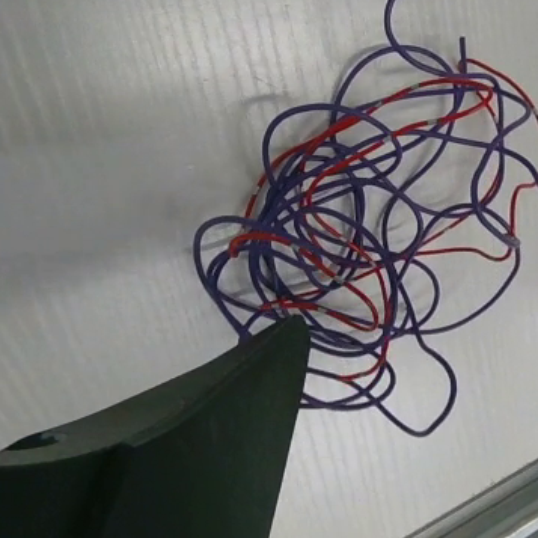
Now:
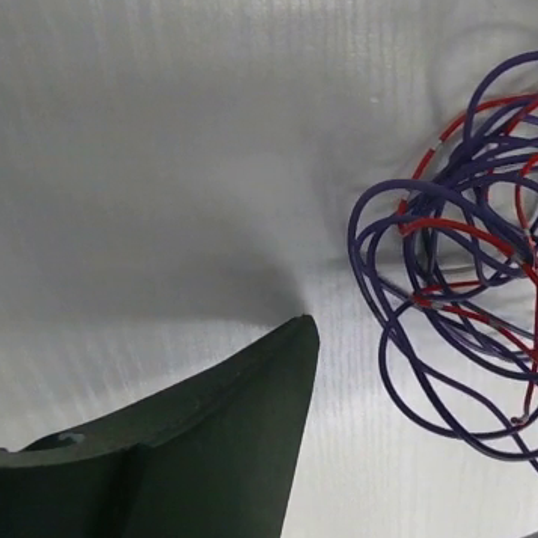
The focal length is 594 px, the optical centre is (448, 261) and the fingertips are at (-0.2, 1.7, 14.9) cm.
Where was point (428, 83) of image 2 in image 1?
[232, 147]
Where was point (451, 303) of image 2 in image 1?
[298, 308]
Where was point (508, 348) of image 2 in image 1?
[350, 335]
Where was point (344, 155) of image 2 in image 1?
[179, 211]
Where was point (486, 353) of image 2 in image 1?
[335, 344]
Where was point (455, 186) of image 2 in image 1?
[278, 219]
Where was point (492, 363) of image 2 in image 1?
[337, 349]
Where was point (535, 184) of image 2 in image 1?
[328, 209]
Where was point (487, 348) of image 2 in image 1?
[337, 341]
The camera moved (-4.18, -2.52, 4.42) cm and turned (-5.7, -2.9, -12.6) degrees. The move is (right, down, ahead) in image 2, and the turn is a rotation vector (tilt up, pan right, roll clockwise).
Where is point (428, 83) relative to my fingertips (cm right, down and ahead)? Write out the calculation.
Match in image 1: (232, 147)
Lens distortion: small
Without the rotation = (232, 147) rotated by (5.7, 2.9, 12.6) degrees = (296, 45)
Disparity in x = 296 - 428 = -132 px
Pixels from centre = 296 - 448 = -152 px
Depth = (focal length * move right - pixels from centre * move ahead) / disparity = (594 * (-4.18) - (-152) * 4.42) / (-132) = (-2482.92 - (-671.84)) / (-132) = -1811.08 / (-132) = 13.7 cm
Right of the camera = (x - centre x) * depth / focal length = (428 - 448) * 13.7 / 594 = -0.5 cm
Down from the camera = (y - centre y) * depth / focal length = (83 - 261) * 13.7 / 594 = -4.1 cm
From the fingertips = (right, down, depth) - fingertips = (-0.5, -4.1, 13.7) - (-0.2, 1.7, 14.9) = (-0.3, -5.8, -1.2) cm
Between the fingers? no
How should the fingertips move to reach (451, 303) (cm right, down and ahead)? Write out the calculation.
Match in image 1: (298, 308)
Lens distortion: small
Without the rotation = (298, 308) rotated by (5.7, 2.9, 12.6) degrees = (329, 219)
Disparity in x = 329 - 451 = -122 px
Pixels from centre = 329 - 448 = -119 px
Depth = (focal length * move right - pixels from centre * move ahead) / disparity = (594 * (-4.18) - (-119) * 4.42) / (-122) = (-2482.92 - (-525.98)) / (-122) = -1956.94 / (-122) = 16.0 cm
Right of the camera = (x - centre x) * depth / focal length = (451 - 448) * 16.0 / 594 = 0.1 cm
Down from the camera = (y - centre y) * depth / focal length = (303 - 261) * 16.0 / 594 = 1.1 cm
From the fingertips = (right, down, depth) - fingertips = (0.1, 1.1, 16.0) - (-0.2, 1.7, 14.9) = (0.3, -0.6, 1.1) cm
Between the fingers? maybe
